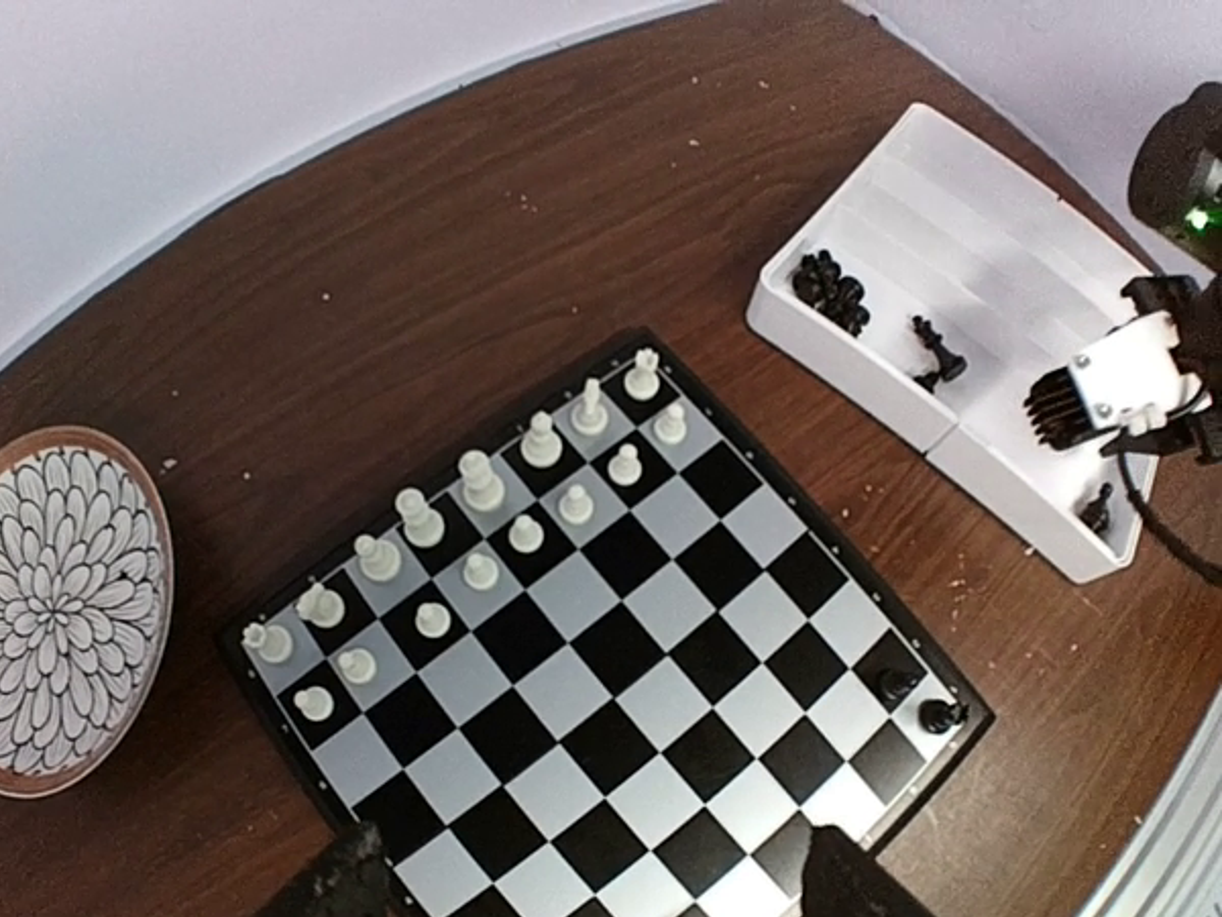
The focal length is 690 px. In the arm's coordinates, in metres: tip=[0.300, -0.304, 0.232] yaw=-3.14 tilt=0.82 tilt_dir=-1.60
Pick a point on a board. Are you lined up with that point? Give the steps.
Board: pixel (595, 769)
Where the gripper would land if lowered straight down: (578, 810)
Offset right in the picture: about 0.007 m
Offset up in the picture: about 0.019 m
Picture right, in the arm's axes = (cos(yaw), sin(yaw)) = (cos(-3.14), sin(-3.14)) = (-1.000, -0.002)
Picture up, in the arm's axes = (-sin(yaw), cos(yaw)) = (0.002, -1.000)
Move = offset right * picture right + offset up * picture up = 0.007 * (-1.000, -0.002) + 0.019 * (0.002, -1.000) = (-0.007, -0.019) m
New position = tip + move = (0.300, -0.304) + (-0.007, -0.019) = (0.293, -0.323) m
Distance to move = sqrt((-0.007)^2 + (-0.019)^2) = 0.02025 m
Lined up (within 0.02 m)? 0.02025 >= 0.02, so no
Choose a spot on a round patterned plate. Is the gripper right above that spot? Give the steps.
Round patterned plate: pixel (47, 565)
Where the gripper would land if lowered straight down: (578, 810)
Offset right in the picture: about -0.311 m
Offset up in the picture: about 0.100 m
Picture right, in the arm's axes = (cos(yaw), sin(yaw)) = (cos(-3.14), sin(-3.14)) = (-1.000, -0.002)
Picture up, in the arm's axes = (-sin(yaw), cos(yaw)) = (0.002, -1.000)
Move = offset right * picture right + offset up * picture up = -0.311 * (-1.000, -0.002) + 0.100 * (0.002, -1.000) = (0.311, -0.099) m
New position = tip + move = (0.300, -0.304) + (0.311, -0.099) = (0.611, -0.403) m
Distance to move = sqrt(0.311^2 + (-0.099)^2) = 0.326 m
Lined up (within 0.02 m)? 0.326 >= 0.02, so no
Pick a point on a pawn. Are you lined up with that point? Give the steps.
Pawn: pixel (626, 469)
Where the gripper would land if lowered straight down: (578, 810)
Offset right in the picture: about 0.020 m
Offset up in the picture: about 0.157 m
Picture right, in the arm's axes = (cos(yaw), sin(yaw)) = (cos(-3.14), sin(-3.14)) = (-1.000, -0.002)
Picture up, in the arm's axes = (-sin(yaw), cos(yaw)) = (0.002, -1.000)
Move = offset right * picture right + offset up * picture up = 0.020 * (-1.000, -0.002) + 0.157 * (0.002, -1.000) = (-0.020, -0.157) m
New position = tip + move = (0.300, -0.304) + (-0.020, -0.157) = (0.280, -0.461) m
Distance to move = sqrt((-0.020)^2 + (-0.157)^2) = 0.158 m
Lined up (within 0.02 m)? 0.158 >= 0.02, so no
